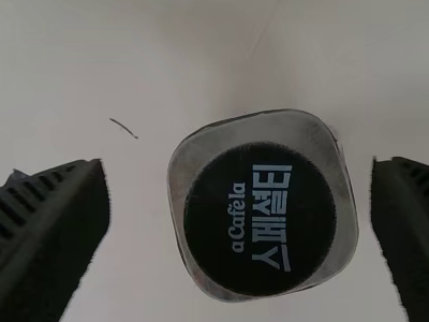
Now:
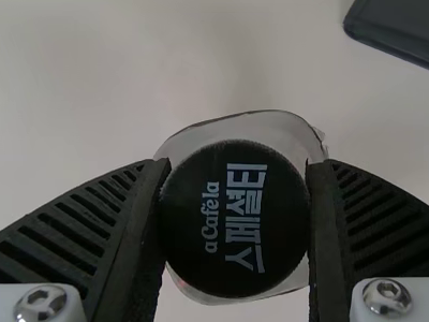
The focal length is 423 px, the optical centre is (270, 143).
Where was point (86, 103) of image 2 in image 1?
[89, 32]
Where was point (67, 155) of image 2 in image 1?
[64, 94]
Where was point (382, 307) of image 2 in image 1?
on the gripper
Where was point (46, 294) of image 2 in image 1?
on the gripper
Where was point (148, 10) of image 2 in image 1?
out of view
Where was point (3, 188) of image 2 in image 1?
out of view
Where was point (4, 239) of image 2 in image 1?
on the gripper
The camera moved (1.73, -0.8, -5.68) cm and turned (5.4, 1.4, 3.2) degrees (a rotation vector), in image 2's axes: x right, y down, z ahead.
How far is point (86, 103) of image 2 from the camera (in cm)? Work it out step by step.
In image 1: (89, 32)
Lens distortion: small
With the camera's turn undone = (89, 32) rotated by (-5.4, -1.4, -3.2) degrees = (75, 83)
Parallax in y = 83 - 103 = -20 px
Pixels from centre = 83 - 143 = -60 px
Depth = (focal length · move down - pixels from centre · move ahead) / parallax = (423 · (-0.8) - (-60) · (-5.68)) / (-20) = (-338.4 - 340.8) / (-20) = -679.2 / (-20) = 34.0 cm
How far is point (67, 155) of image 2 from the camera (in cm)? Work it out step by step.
In image 1: (64, 94)
Lens distortion: small
With the camera's turn undone = (64, 94) rotated by (-5.4, -1.4, -3.2) degrees = (51, 146)
Parallax in x = 51 - 67 = -16 px
Pixels from centre = 51 - 270 = -219 px
Depth = (focal length · move right - pixels from centre · move ahead) / parallax = (423 · 1.73 - (-219) · (-5.68)) / (-16) = (731.79 - 1243.92) / (-16) = -512.13 / (-16) = 32.0 cm
